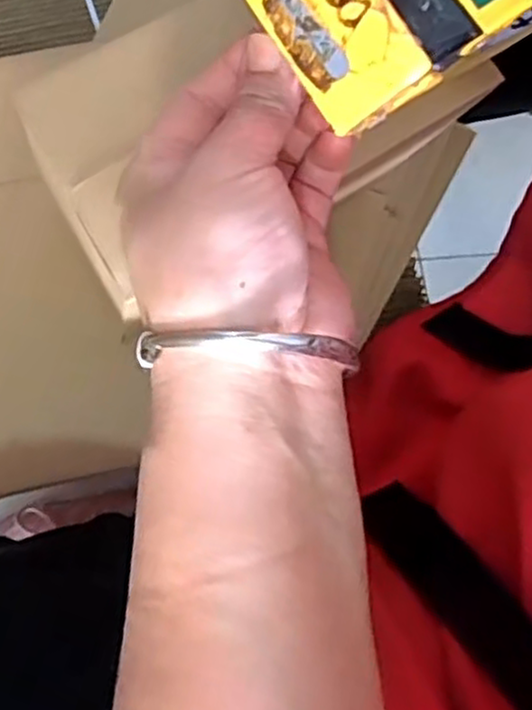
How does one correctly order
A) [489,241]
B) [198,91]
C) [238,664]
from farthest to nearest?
[489,241]
[198,91]
[238,664]

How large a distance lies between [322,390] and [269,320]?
0.027 metres

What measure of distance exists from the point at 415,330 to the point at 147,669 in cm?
35.3

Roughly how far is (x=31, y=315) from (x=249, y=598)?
0.301 m

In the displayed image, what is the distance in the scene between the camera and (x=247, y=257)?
0.658 feet

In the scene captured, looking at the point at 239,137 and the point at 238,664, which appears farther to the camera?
the point at 239,137

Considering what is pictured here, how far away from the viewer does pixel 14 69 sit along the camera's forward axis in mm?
459

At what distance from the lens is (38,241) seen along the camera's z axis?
44.7 cm

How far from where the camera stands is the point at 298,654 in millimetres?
198

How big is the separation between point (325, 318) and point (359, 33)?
83 mm

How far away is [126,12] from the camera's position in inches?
19.39

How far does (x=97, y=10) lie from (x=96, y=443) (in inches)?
13.34

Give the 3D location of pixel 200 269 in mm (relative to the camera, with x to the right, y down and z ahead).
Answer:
(-19, -24, 201)

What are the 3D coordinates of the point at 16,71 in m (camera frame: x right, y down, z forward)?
(-0.176, -0.199, 0.460)

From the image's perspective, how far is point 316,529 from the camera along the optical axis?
0.689 feet

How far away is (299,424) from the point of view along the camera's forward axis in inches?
8.36

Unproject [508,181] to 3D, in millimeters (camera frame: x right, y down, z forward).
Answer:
(255, -190, 786)

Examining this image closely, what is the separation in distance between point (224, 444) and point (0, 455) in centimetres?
28.9

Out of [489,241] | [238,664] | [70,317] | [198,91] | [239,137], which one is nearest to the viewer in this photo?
[238,664]

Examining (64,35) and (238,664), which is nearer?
(238,664)

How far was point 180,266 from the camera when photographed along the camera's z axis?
20.3 centimetres

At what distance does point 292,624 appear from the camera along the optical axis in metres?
0.199
